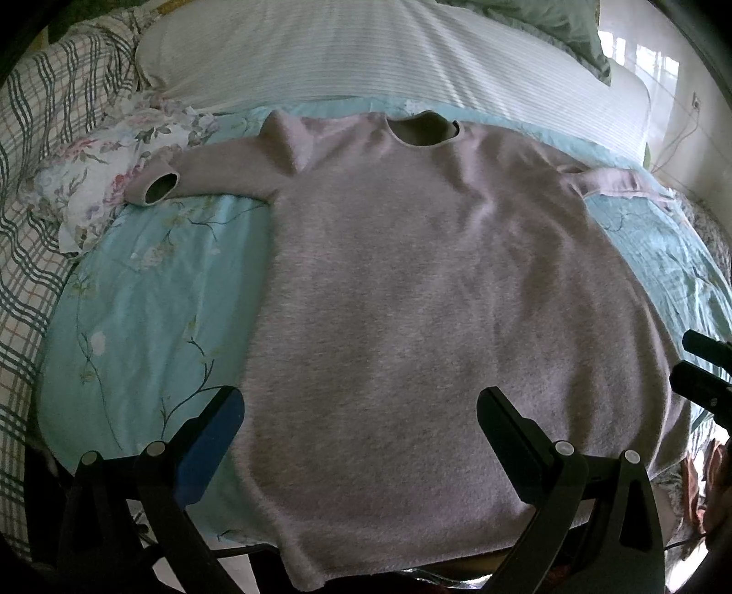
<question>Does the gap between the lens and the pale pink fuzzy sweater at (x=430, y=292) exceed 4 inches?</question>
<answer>Yes</answer>
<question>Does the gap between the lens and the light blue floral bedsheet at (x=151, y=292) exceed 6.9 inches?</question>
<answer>Yes</answer>
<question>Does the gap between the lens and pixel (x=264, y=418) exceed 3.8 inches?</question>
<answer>Yes</answer>
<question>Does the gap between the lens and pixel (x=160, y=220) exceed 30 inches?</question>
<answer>No</answer>
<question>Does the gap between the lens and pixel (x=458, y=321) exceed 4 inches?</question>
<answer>Yes</answer>
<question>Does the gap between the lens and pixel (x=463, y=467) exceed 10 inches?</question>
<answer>No</answer>
